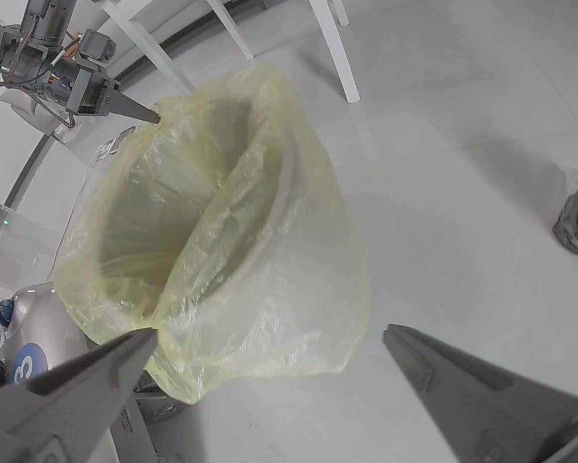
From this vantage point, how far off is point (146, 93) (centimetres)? roughly 112.0 centimetres
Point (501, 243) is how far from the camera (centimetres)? roughly 28.5 centimetres
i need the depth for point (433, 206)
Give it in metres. roughly 0.344 metres
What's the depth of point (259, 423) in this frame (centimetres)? roughly 32.3 centimetres
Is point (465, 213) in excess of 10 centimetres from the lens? yes
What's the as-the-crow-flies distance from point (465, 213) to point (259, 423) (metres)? roughly 0.407 metres
